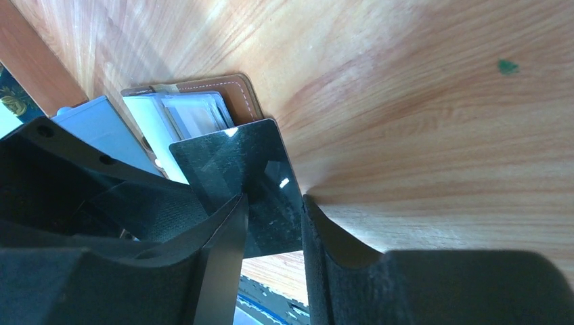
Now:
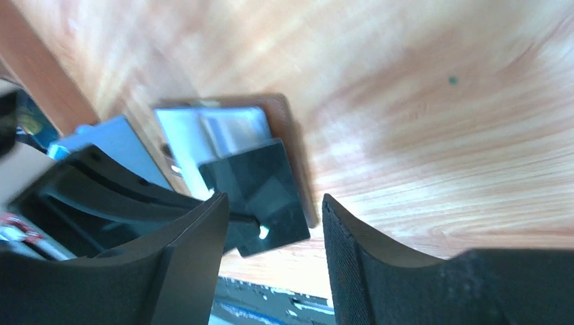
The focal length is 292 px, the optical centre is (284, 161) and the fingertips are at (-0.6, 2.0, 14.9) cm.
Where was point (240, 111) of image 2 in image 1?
[199, 96]
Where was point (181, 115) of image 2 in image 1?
[143, 102]
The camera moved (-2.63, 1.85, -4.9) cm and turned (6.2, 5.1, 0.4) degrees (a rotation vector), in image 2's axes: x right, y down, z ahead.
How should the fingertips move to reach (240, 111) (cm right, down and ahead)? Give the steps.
Same point in image 1: (199, 96)
Lens distortion: small
With the camera's turn undone = (199, 96) rotated by (-6.2, -5.1, -0.4) degrees = (171, 128)
Disparity in x = 171 - 240 = -69 px
Pixels from centre = 171 - 284 = -113 px
Depth = (focal length * move right - pixels from centre * move ahead) / disparity = (292 * (-2.63) - (-113) * (-4.9)) / (-69) = (-767.96 - 553.7) / (-69) = -1321.66 / (-69) = 19.2 cm
Right of the camera = (x - centre x) * depth / focal length = (240 - 284) * 19.2 / 292 = -2.9 cm
Down from the camera = (y - centre y) * depth / focal length = (111 - 161) * 19.2 / 292 = -3.3 cm
From the fingertips = (right, down, depth) - fingertips = (-2.9, -3.3, 19.2) - (-0.6, 2.0, 14.9) = (-2.3, -5.3, 4.3) cm
Would closing now pinch that exact spot? no
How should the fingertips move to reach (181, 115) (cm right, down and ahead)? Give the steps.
Same point in image 1: (143, 102)
Lens distortion: small
With the camera's turn undone = (143, 102) rotated by (-6.2, -5.1, -0.4) degrees = (112, 133)
Disparity in x = 112 - 181 = -69 px
Pixels from centre = 112 - 284 = -172 px
Depth = (focal length * move right - pixels from centre * move ahead) / disparity = (292 * (-2.63) - (-172) * (-4.9)) / (-69) = (-767.96 - 842.8) / (-69) = -1610.76 / (-69) = 23.3 cm
Right of the camera = (x - centre x) * depth / focal length = (181 - 284) * 23.3 / 292 = -8.2 cm
Down from the camera = (y - centre y) * depth / focal length = (115 - 161) * 23.3 / 292 = -3.7 cm
From the fingertips = (right, down, depth) - fingertips = (-8.2, -3.7, 23.3) - (-0.6, 2.0, 14.9) = (-7.6, -5.7, 8.4) cm
Would closing now pinch that exact spot? no
